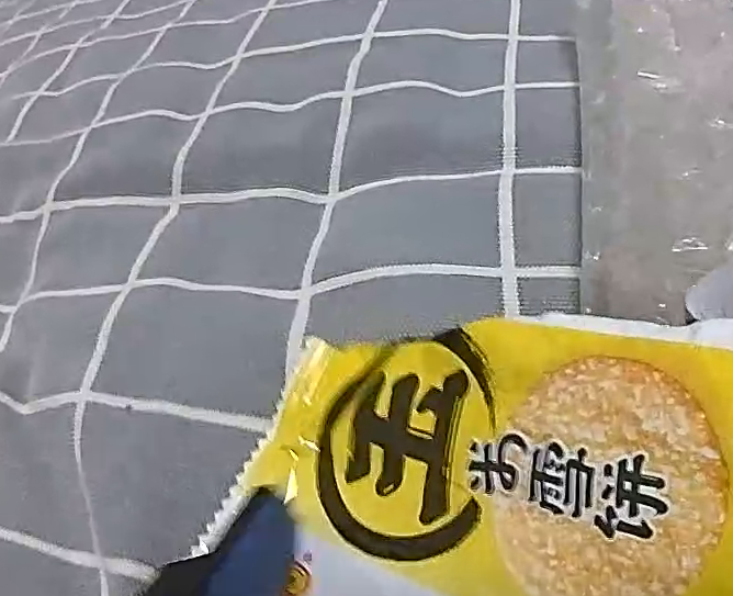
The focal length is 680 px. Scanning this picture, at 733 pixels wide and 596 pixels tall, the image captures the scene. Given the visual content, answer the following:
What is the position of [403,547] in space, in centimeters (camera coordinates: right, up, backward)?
(0.4, -3.7, -9.6)

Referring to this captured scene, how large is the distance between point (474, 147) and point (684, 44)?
6.2cm

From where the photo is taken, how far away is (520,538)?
86mm

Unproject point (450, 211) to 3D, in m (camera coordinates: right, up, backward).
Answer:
(0.020, 0.021, -0.164)

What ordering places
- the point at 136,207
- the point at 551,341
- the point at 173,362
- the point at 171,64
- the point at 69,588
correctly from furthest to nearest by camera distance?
1. the point at 171,64
2. the point at 136,207
3. the point at 173,362
4. the point at 69,588
5. the point at 551,341

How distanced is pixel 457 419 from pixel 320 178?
0.102 meters

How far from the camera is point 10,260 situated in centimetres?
19.2

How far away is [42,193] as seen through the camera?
0.693ft

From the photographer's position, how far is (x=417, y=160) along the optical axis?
0.178 m

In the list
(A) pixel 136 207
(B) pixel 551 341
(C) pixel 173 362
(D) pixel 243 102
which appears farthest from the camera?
(D) pixel 243 102

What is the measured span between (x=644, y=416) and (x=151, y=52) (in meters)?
0.249

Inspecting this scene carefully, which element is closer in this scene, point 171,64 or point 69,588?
point 69,588

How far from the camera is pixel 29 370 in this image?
162 millimetres

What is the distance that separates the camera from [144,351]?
0.156 meters

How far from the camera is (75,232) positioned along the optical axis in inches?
7.58

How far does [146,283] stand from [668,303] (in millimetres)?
127

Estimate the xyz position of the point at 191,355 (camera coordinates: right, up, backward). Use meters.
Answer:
(-0.041, -0.013, -0.153)

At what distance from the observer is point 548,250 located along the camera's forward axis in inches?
5.87

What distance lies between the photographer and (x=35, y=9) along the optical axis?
355 mm

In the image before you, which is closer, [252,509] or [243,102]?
[252,509]

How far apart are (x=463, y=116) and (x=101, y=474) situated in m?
0.133

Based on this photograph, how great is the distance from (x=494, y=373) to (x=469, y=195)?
7.8 cm

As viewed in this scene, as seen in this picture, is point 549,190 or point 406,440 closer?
point 406,440
